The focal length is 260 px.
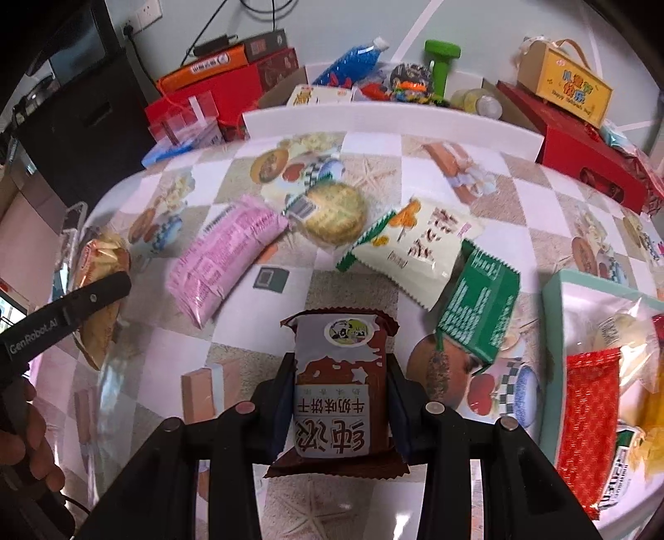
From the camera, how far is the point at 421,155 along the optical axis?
220mm

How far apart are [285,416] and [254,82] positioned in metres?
0.47

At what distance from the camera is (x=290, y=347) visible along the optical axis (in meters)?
0.16

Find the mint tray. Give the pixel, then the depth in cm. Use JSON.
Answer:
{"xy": [556, 291], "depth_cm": 12.9}

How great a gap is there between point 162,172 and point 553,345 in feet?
1.51

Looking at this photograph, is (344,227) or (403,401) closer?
(403,401)

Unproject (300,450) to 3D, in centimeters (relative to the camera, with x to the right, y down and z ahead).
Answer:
(-1.4, 6.1, 8.5)

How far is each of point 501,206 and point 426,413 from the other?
20.5 centimetres

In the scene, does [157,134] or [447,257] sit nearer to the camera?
[447,257]

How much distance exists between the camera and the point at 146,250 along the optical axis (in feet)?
0.70

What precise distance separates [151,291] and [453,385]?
0.826 feet

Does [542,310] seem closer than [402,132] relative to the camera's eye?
Yes

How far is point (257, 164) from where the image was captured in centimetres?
23.6

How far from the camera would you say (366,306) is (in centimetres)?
16.5

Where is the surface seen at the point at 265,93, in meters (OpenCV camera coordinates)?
(-0.115, -0.322, 0.309)

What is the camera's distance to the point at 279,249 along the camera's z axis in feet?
0.63

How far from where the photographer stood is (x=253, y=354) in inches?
6.15

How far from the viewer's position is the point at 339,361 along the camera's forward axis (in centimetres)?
10.3
